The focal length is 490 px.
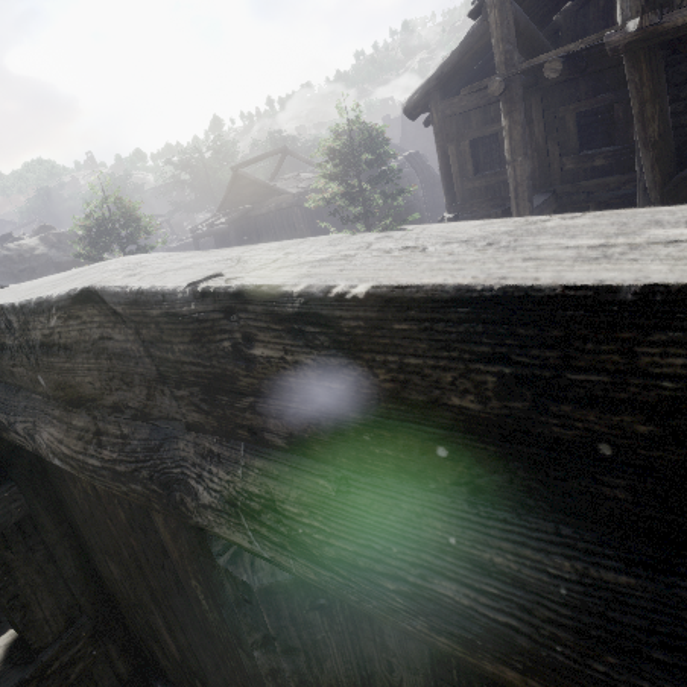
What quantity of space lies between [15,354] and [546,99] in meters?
12.7

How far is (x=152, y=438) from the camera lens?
131 centimetres

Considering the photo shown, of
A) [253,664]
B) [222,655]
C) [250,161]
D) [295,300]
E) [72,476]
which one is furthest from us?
[250,161]

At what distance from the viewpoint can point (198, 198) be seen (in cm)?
5740

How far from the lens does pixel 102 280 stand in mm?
1188

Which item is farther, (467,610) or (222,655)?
(222,655)

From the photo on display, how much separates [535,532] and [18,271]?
2791cm

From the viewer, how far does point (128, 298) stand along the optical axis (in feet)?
3.56

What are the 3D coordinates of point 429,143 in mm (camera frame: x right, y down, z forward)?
(8111, -19450, 47398)

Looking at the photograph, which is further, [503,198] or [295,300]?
[503,198]

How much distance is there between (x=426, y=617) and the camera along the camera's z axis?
89 centimetres

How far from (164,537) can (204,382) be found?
119cm

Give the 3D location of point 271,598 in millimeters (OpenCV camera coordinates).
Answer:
(-207, 703, 1369)

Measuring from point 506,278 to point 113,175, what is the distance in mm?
71080

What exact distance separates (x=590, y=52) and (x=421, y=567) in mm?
10686

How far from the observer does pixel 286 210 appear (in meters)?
30.9

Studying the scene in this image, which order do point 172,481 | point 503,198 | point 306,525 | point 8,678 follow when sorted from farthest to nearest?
1. point 503,198
2. point 8,678
3. point 172,481
4. point 306,525

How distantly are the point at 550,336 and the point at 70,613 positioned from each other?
11.9ft

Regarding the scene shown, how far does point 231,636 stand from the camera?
6.78 ft

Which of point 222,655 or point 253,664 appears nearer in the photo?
point 253,664

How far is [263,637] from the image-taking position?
4.88 feet

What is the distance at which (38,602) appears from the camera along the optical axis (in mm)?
2859

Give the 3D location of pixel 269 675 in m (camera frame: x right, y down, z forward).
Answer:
(-0.25, 1.08, 1.63)
